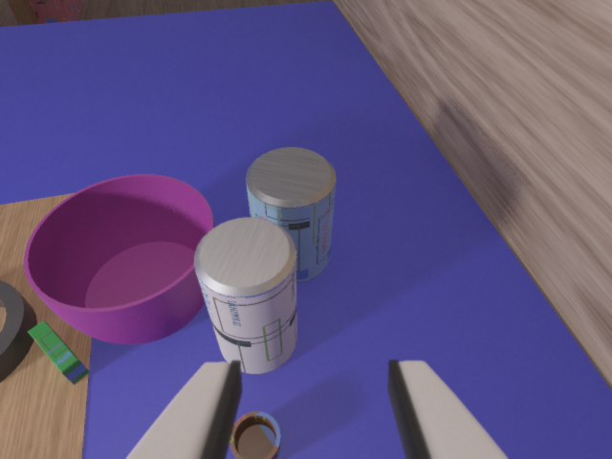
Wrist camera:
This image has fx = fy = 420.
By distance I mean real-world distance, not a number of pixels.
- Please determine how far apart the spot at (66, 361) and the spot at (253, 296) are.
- 6.9 inches
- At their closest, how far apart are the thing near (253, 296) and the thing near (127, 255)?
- 0.5 inches
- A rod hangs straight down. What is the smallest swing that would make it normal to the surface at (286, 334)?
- 90°
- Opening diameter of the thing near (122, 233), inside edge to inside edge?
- 5.4 inches
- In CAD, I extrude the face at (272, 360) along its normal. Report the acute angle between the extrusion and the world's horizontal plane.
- 0°
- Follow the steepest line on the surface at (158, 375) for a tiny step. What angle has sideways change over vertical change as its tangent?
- 90°
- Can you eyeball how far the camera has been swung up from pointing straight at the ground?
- 42°
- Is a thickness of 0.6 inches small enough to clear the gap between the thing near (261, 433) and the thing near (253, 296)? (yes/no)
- yes
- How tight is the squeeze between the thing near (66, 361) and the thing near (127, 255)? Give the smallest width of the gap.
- 0.5 inches
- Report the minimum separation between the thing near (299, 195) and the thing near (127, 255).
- 1.2 inches
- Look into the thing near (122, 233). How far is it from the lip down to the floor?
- 3.0 inches
